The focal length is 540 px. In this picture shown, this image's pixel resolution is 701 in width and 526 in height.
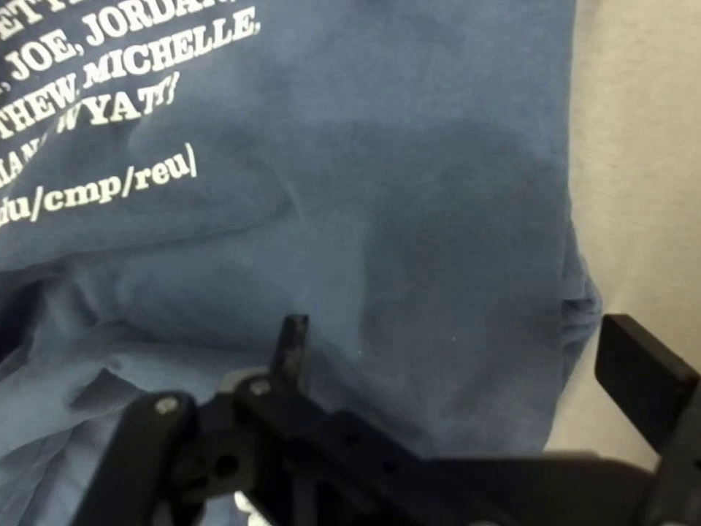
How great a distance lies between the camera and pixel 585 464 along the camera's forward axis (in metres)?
0.094

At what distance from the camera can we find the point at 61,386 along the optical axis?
8.06 inches

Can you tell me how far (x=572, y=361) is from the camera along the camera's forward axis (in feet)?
0.647

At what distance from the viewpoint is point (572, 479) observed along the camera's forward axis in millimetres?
90

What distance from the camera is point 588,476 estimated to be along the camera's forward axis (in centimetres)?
9.1

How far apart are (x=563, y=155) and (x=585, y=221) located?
0.174 ft

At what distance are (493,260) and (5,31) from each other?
0.190m

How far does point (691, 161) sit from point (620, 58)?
0.045 metres

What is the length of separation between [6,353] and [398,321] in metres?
0.182

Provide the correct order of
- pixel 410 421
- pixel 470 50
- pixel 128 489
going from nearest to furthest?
pixel 128 489, pixel 470 50, pixel 410 421

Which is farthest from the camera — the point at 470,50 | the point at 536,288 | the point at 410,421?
the point at 410,421

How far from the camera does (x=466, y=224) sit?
176mm

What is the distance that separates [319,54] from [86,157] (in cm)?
9.9

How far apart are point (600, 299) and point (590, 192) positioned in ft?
0.132

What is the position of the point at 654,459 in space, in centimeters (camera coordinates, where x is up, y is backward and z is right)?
(-8.6, -23.4, 13.3)

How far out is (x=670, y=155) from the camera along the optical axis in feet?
0.621

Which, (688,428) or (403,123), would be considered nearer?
(688,428)

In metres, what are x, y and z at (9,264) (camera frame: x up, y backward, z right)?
(-0.001, -0.210, -0.134)

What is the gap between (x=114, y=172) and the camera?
8.11 inches

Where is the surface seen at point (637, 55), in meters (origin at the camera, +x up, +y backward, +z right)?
(0.069, -0.180, 0.096)

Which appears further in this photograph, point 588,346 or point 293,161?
point 588,346

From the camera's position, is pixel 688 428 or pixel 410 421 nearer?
pixel 688 428

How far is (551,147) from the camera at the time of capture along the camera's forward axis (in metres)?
0.157
